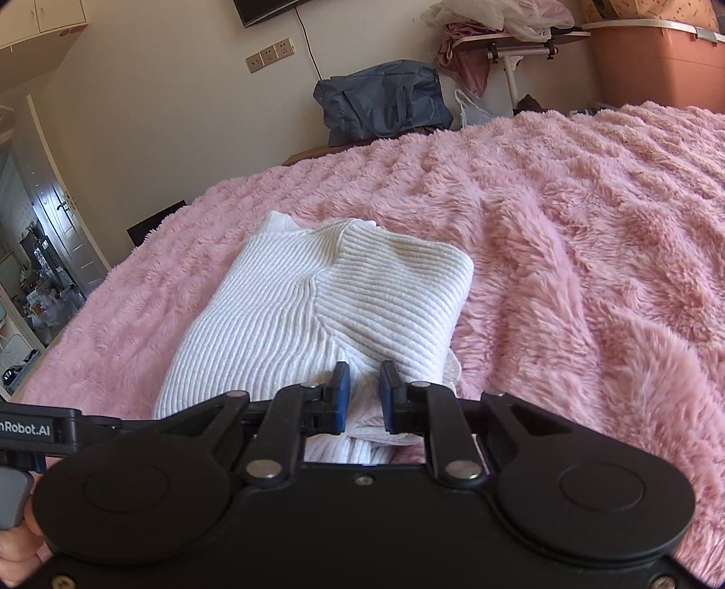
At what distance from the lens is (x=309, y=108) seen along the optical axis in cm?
146.0

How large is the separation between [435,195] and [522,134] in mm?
343

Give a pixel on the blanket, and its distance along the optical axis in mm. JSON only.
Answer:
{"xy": [589, 249], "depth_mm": 217}

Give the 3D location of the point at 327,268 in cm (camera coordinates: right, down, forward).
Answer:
(-2.4, -1.6, 22.7)

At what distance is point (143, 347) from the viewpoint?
0.323 metres

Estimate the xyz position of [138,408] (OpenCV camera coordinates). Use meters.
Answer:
(-0.205, 0.106, 0.245)

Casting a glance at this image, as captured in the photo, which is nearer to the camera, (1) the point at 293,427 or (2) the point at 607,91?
(1) the point at 293,427

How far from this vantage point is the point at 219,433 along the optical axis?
65 millimetres

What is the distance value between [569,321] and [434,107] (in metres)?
1.276

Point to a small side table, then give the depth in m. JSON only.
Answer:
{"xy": [512, 41], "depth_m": 0.867}

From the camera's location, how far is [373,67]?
1.159 m

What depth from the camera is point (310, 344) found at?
6.48 inches

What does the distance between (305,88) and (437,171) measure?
4.507ft

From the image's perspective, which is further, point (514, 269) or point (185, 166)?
point (185, 166)

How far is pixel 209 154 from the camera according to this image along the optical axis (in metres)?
1.676

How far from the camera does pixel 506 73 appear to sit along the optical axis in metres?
1.019

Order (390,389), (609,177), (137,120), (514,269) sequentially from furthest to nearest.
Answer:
(137,120) → (609,177) → (514,269) → (390,389)

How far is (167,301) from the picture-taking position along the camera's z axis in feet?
1.284

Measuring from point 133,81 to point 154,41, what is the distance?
0.976ft

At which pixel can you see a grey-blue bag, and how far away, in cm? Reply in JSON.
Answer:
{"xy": [385, 106], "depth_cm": 119.7}
